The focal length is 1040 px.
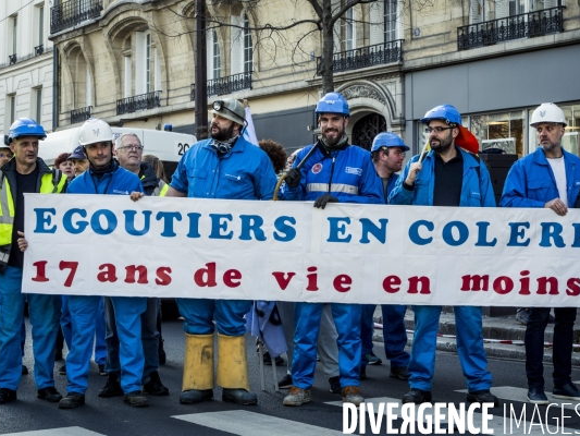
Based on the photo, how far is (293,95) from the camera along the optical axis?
89.0 ft

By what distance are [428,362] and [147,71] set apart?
27.7 m

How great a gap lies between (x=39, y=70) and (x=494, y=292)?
1383 inches

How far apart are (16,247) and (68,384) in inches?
47.1

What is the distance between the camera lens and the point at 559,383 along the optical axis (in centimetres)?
769

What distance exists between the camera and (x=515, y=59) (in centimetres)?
2077

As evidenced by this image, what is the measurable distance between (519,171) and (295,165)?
1.70 m

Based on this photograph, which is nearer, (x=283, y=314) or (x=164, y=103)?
(x=283, y=314)

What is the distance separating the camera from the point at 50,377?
26.0 feet

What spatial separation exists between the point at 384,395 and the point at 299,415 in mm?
1127

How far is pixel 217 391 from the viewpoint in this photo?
8263 millimetres

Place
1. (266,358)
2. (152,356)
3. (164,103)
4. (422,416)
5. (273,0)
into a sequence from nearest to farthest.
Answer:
(422,416), (152,356), (266,358), (273,0), (164,103)

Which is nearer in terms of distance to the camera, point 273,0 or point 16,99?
point 273,0

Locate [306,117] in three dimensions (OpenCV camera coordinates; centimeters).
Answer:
(42, -258, 2650)

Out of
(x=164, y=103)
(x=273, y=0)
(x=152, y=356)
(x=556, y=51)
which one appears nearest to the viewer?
(x=152, y=356)

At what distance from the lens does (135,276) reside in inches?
312

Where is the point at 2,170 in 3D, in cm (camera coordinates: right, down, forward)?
(-223, -37, 806)

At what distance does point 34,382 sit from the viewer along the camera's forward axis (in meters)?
8.81

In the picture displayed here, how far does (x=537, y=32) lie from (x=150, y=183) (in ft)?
42.6

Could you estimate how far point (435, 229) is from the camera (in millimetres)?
7912

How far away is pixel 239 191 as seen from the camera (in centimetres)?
791

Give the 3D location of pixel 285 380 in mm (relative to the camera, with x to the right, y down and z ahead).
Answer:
(-36, 1334, 8493)

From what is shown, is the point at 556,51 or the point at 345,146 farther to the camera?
the point at 556,51
